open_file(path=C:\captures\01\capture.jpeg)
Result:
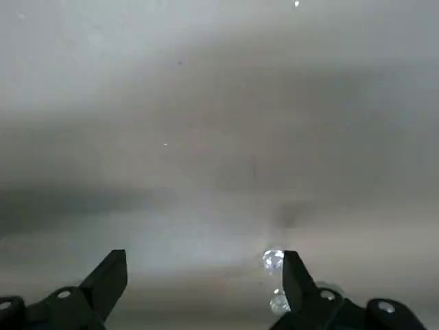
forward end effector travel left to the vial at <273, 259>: 0.187 meters
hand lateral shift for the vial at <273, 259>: Right 0.075 meters
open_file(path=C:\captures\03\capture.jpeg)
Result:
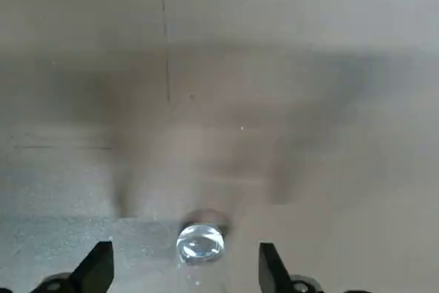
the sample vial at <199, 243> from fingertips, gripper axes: Right 0.006 meters; up 0.001 meters; forward 0.012 meters
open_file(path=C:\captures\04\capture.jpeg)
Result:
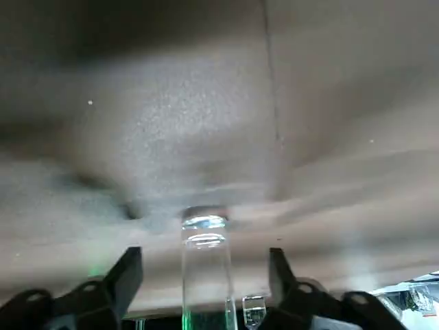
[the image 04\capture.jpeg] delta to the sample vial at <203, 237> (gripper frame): Left 0.001 meters; up 0.014 meters; back 0.009 meters
